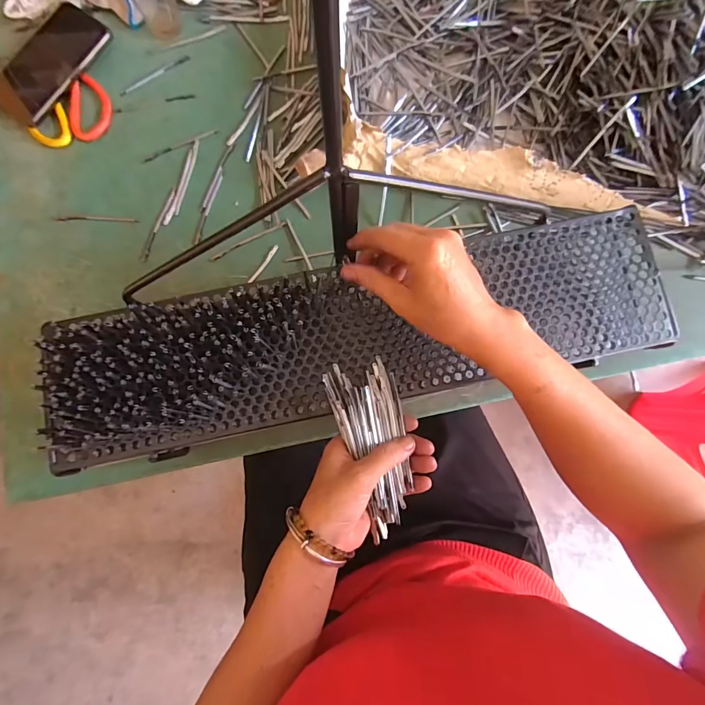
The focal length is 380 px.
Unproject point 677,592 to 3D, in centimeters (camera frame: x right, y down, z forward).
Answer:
(22.7, 16.8, 26.5)

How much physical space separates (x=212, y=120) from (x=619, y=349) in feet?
1.82

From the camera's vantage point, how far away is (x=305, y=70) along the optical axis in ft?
1.66

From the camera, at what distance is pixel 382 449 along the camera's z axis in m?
0.31

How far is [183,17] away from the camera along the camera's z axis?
0.51m

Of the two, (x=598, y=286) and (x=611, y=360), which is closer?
(x=598, y=286)

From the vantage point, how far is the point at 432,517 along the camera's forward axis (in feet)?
1.49

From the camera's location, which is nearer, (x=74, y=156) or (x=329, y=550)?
(x=329, y=550)

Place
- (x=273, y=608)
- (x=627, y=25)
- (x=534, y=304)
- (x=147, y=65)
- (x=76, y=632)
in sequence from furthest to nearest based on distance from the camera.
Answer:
(x=76, y=632)
(x=147, y=65)
(x=627, y=25)
(x=534, y=304)
(x=273, y=608)

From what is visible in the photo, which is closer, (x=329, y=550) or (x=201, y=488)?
(x=329, y=550)

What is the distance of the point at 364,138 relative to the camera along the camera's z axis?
45.7 cm

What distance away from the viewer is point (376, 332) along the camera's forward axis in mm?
368

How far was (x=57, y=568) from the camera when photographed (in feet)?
3.17

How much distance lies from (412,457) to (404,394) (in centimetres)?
5.9

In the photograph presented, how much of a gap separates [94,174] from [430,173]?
424 millimetres

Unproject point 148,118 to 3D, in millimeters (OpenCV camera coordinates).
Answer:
(-266, -305, 495)

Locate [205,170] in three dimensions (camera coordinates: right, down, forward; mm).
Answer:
(-188, -232, 484)

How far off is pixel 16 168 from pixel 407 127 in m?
0.50

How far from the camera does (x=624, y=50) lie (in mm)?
444

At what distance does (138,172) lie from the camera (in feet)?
1.60

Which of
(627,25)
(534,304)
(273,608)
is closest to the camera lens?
(273,608)

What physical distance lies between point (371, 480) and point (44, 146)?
1.872 feet

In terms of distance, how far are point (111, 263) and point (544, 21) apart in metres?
0.63
